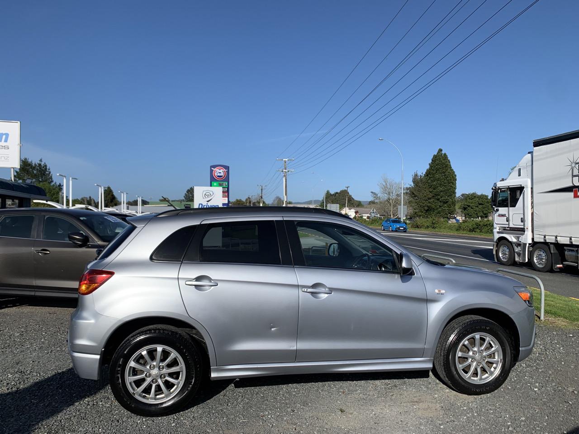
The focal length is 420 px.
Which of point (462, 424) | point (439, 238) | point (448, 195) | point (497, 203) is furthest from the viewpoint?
point (448, 195)

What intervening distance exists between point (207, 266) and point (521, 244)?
13677 mm

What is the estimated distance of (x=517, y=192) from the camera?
1445cm

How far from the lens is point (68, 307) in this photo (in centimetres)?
750

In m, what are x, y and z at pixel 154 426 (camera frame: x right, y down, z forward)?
(-1.12, 1.73, 3.49)

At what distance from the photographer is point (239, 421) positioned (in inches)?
140

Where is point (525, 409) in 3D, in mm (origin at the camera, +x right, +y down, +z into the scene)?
(2095, 1706, 3748)

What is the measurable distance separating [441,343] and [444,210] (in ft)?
213

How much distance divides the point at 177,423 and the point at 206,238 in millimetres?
1582

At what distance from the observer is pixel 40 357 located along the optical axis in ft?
16.3

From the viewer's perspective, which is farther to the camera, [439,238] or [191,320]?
[439,238]

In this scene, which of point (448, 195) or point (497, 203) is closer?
point (497, 203)

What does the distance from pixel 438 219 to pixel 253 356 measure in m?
55.3

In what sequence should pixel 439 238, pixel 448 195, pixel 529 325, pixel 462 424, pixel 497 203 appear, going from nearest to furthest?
pixel 462 424, pixel 529 325, pixel 497 203, pixel 439 238, pixel 448 195

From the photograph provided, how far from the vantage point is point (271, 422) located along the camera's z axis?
3.54 metres

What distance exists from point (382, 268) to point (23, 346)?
15.0 ft

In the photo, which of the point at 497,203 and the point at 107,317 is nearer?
the point at 107,317

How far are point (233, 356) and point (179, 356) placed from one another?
0.46m

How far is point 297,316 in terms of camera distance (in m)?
3.74

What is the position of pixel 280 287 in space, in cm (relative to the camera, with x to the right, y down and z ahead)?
(-8, 63, 374)

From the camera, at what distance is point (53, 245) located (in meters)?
6.88

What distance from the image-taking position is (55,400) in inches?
153

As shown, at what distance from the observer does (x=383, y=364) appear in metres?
3.92
